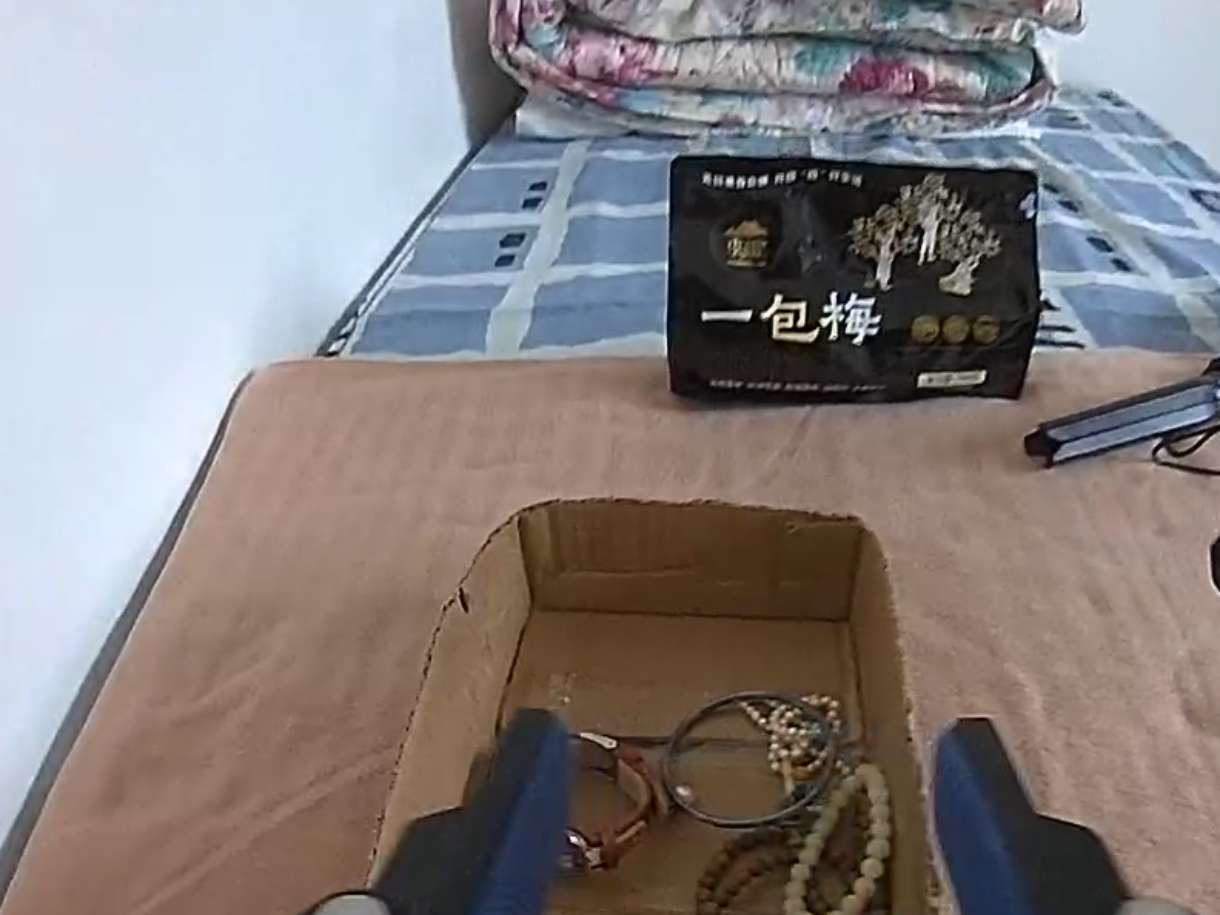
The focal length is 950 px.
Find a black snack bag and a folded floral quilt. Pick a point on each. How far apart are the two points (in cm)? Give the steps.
Black snack bag: at (851, 281), depth: about 57.4 cm
Folded floral quilt: at (789, 3), depth: about 105.4 cm
Offset across the image: about 46.8 cm
Depth offset = 105.4 - 57.4 = 48.0 cm
Total distance = sqrt(offset across the image^2 + depth offset^2) = sqrt(46.8^2 + 48.0^2) = 67.0 cm
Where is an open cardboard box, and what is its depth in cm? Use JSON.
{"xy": [881, 635], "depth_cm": 38.0}
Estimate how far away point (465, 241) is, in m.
0.883
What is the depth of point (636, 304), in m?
0.733
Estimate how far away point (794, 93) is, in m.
1.116
